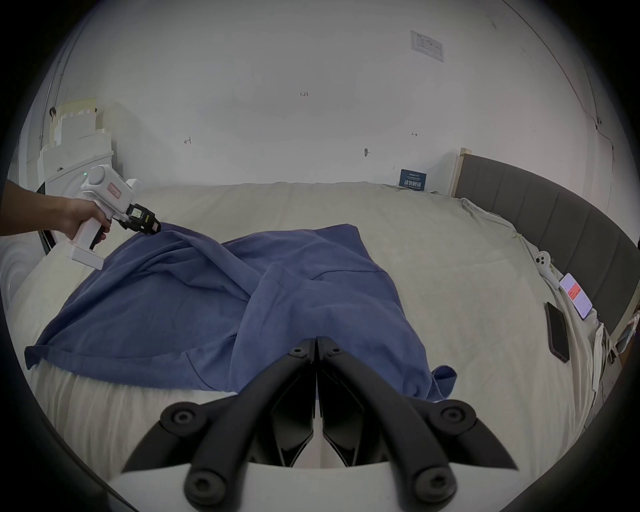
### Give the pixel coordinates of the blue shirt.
(221,299)

